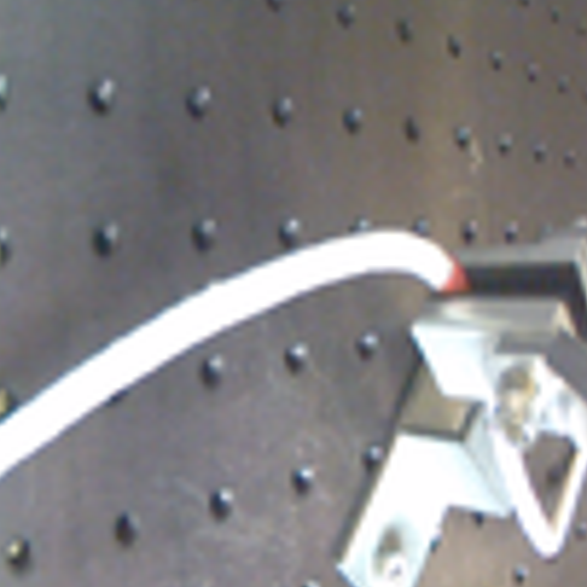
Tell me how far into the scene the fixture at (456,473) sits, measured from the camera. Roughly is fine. It's roughly 17 centimetres from the lens.
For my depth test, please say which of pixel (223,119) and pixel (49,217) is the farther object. Looks like pixel (223,119).
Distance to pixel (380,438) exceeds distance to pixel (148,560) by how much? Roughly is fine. Depth difference is 4 centimetres.
